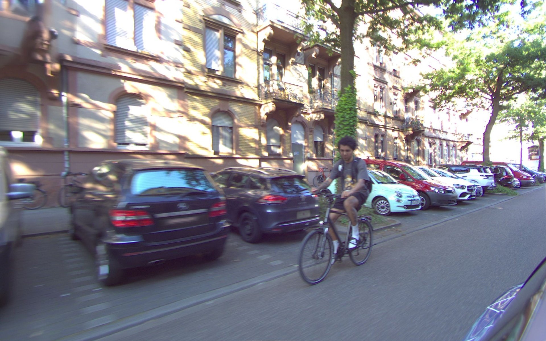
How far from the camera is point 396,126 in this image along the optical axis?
24071mm

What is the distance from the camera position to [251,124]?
14.2 meters

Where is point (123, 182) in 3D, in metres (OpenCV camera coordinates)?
(-1.86, 0.18, 3.62)

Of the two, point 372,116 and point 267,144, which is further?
point 372,116

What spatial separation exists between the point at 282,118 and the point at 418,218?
9.12 m

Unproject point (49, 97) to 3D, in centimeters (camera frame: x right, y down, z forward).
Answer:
(-705, -217, 903)

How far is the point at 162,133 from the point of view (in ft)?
37.0

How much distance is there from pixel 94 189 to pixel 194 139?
7.86m

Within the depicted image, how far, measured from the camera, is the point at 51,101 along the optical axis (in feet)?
30.0

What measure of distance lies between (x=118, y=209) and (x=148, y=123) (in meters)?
8.44

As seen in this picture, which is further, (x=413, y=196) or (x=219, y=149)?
(x=219, y=149)

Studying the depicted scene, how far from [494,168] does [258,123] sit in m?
14.8

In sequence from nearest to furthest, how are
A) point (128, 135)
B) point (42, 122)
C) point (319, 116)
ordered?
1. point (42, 122)
2. point (128, 135)
3. point (319, 116)

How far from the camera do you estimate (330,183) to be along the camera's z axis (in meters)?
4.44

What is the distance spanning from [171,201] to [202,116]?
9.21 metres

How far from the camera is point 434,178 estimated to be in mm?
10640

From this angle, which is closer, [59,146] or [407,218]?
[407,218]

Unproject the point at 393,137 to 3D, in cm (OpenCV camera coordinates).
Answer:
(1038, -237, 2365)

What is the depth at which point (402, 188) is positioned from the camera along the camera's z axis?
8879mm

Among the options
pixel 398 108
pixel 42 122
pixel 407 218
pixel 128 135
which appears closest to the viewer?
pixel 407 218

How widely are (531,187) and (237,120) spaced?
21.8m

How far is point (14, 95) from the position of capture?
28.7 feet

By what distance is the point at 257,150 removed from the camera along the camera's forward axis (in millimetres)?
14389
